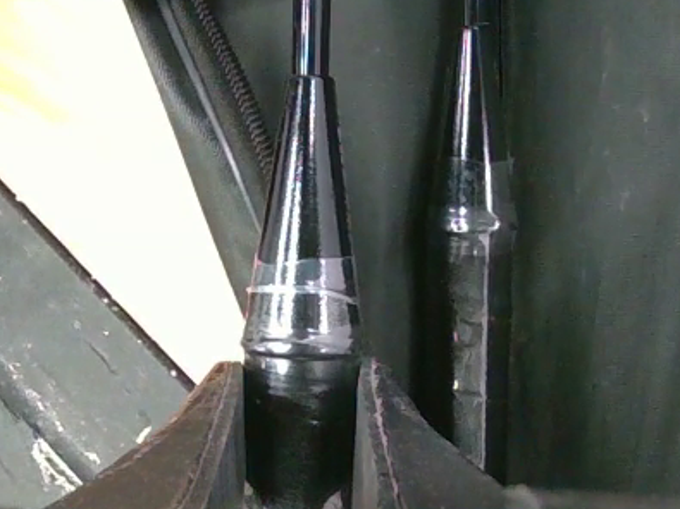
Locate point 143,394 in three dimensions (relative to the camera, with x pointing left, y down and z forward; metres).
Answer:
(0.074, 0.053, 0.272)

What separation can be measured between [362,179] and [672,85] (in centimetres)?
9.4

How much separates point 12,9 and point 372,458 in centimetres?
24.3

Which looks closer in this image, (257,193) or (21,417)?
(257,193)

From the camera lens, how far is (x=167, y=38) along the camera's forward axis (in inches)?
8.97

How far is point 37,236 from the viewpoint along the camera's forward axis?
27.5 centimetres

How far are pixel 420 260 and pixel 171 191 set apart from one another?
0.096 m

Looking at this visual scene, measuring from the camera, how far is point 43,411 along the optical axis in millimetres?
281

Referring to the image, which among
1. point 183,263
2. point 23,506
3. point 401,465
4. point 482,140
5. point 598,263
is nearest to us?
point 401,465

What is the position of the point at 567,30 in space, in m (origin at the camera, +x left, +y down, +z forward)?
(-0.067, -0.066, 0.227)

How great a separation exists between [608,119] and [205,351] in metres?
0.154

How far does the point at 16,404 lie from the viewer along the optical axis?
28.3 cm

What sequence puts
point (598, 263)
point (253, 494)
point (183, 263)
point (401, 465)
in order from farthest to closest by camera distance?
1. point (183, 263)
2. point (598, 263)
3. point (253, 494)
4. point (401, 465)

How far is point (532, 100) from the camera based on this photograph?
0.759 feet

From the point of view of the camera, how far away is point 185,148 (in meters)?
0.243

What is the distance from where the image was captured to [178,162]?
0.853 feet

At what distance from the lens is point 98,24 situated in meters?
0.261

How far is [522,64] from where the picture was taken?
231 millimetres

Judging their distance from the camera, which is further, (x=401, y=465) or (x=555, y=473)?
(x=555, y=473)

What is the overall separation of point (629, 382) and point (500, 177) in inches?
3.12

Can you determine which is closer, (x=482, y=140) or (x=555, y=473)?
(x=482, y=140)

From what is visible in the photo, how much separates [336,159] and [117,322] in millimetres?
166

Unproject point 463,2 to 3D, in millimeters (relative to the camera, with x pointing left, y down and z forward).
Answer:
(-35, -71, 217)
